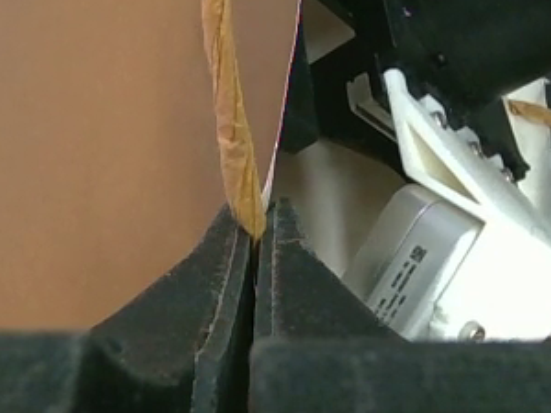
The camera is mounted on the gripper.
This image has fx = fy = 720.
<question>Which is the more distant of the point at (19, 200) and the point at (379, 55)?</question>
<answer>point at (19, 200)</answer>
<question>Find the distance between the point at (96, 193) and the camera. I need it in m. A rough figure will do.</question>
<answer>0.18</answer>
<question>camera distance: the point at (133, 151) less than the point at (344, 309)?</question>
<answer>no</answer>
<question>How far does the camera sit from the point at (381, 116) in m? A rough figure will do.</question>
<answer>0.18</answer>
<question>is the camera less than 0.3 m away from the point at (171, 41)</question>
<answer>yes</answer>
